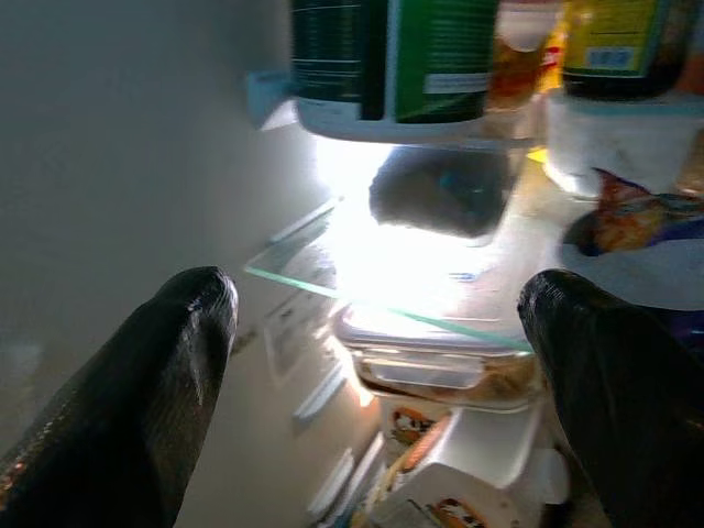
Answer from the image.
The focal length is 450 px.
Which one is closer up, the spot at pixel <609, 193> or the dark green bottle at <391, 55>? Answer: the dark green bottle at <391, 55>
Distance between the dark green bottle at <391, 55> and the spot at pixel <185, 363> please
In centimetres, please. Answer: approximately 13.9 centimetres
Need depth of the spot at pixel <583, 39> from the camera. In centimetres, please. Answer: approximately 24.8 centimetres
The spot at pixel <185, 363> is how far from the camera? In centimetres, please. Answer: approximately 7.0 centimetres
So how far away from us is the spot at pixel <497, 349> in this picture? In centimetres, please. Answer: approximately 24.3 centimetres
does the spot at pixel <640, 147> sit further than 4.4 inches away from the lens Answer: yes
